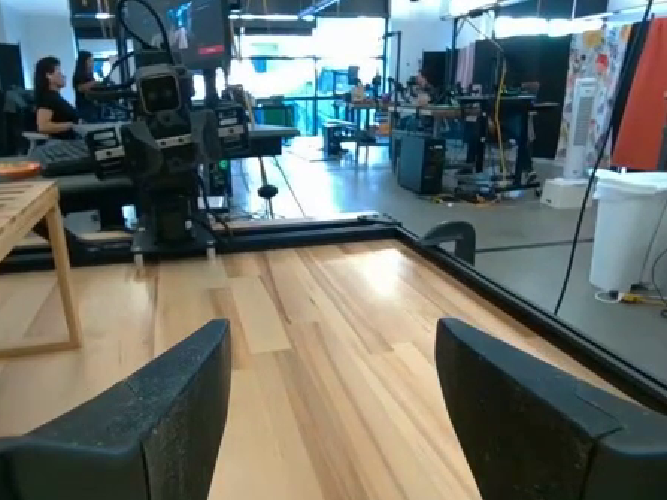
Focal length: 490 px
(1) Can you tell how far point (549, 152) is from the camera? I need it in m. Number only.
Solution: 5.18
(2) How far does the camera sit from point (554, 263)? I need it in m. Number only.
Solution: 3.30
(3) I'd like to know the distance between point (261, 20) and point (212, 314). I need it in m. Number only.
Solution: 4.91
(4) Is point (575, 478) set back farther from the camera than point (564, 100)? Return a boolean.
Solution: False
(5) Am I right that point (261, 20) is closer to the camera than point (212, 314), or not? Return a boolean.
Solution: False
